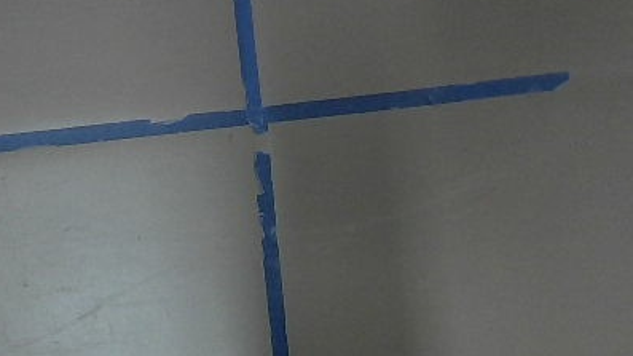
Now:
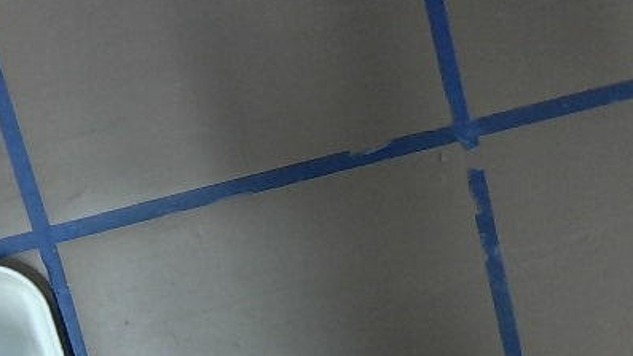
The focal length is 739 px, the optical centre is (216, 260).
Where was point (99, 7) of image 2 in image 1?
out of view
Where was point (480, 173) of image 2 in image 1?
[266, 156]
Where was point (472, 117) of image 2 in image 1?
[264, 104]
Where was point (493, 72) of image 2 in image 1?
[285, 68]
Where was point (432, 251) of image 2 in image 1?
[214, 223]
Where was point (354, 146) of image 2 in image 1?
[153, 116]
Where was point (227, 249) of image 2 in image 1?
[26, 194]
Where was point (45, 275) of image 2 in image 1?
out of view
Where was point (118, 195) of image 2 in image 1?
out of view
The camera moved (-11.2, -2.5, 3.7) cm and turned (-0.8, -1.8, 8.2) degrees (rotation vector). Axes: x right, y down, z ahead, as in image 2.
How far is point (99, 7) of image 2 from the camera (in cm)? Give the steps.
In image 1: out of view, so can't triangulate
Depth ≈ 39.5 cm
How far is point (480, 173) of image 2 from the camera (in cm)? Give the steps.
In image 1: (266, 156)
Lens distortion: small
With the camera's turn undone = (266, 156) rotated by (0.8, 1.8, -8.2) degrees = (273, 137)
Shift in x = 273 - 480 = -207 px
Pixels from centre = 273 - 216 = 57 px
Depth = (focal length · move right - pixels from centre · move ahead) / shift = (739 · (-11.2) - 57 · 3.7) / (-207) = (-8276.8 - 210.9) / (-207) = -8487.7 / (-207) = 41.0 cm
